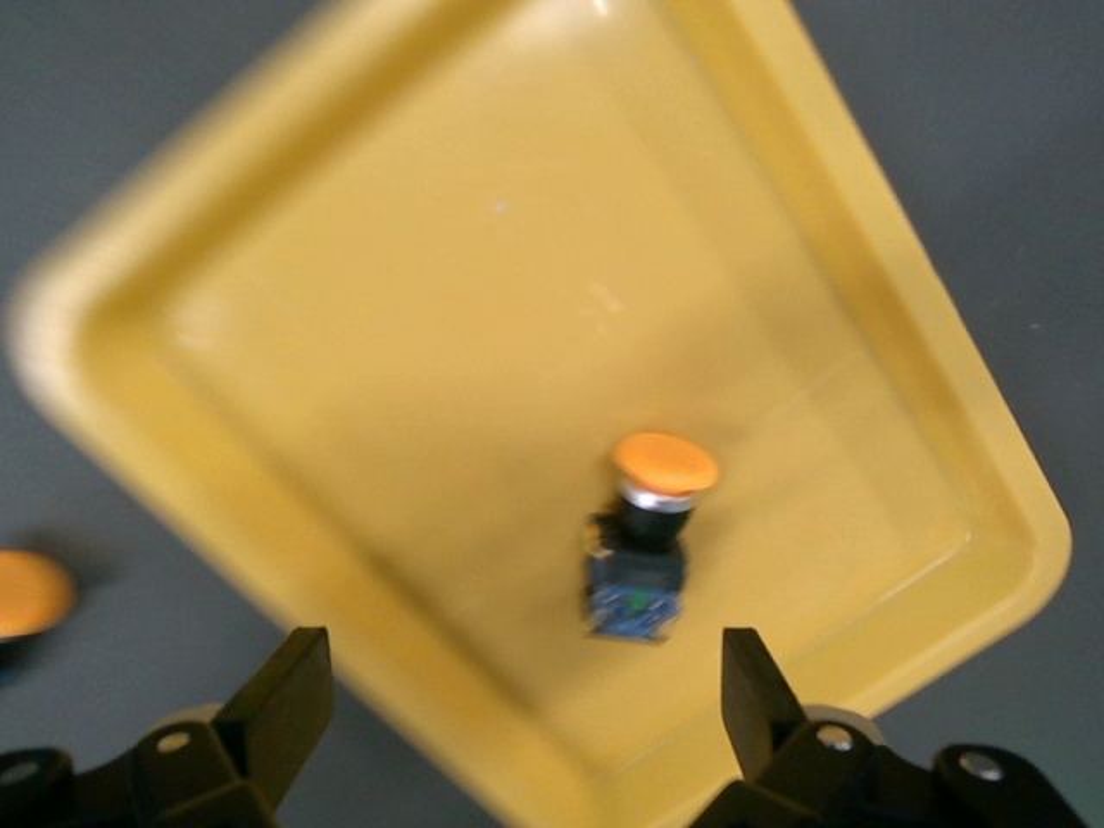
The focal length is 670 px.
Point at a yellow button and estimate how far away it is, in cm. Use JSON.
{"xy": [664, 464], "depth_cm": 24.3}
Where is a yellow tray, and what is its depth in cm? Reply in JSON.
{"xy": [473, 242], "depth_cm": 24.1}
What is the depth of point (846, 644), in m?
0.302
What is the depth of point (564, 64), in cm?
22.5
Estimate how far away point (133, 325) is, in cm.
23.1
